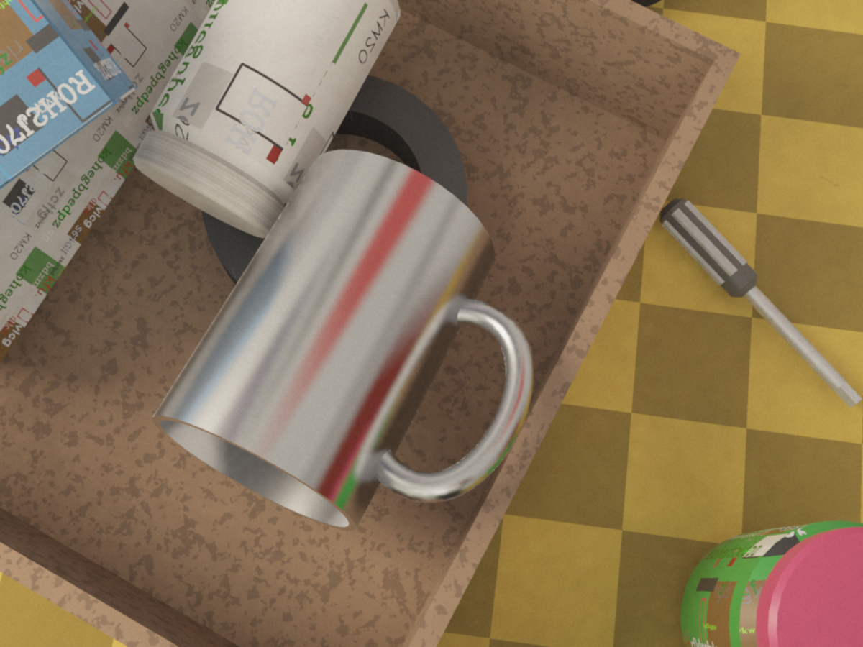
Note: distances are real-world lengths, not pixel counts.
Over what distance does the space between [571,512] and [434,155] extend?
0.163m

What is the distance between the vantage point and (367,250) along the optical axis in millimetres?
319

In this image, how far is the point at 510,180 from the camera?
1.447ft

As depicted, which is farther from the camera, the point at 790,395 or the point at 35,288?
the point at 790,395

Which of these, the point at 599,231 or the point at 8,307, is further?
the point at 599,231

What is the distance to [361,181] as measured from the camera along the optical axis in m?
0.330

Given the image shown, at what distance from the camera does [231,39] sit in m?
0.353

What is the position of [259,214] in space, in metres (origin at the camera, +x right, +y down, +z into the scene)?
(-0.065, -0.041, 0.363)

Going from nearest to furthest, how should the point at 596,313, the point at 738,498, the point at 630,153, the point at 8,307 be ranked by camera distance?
the point at 596,313
the point at 8,307
the point at 738,498
the point at 630,153

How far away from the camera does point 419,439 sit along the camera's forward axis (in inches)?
16.12

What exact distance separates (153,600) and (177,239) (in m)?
0.154

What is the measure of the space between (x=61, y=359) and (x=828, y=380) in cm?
32.9

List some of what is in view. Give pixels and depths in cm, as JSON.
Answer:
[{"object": "jar", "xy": [260, 102], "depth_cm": 35.1}, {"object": "mug", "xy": [346, 345], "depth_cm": 30.8}]

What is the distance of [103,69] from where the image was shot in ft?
1.056

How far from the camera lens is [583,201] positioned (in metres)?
0.439

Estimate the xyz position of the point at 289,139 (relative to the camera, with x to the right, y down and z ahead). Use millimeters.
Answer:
(-53, -68, 358)

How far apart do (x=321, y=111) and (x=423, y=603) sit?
20.0 centimetres

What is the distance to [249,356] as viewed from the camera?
305mm
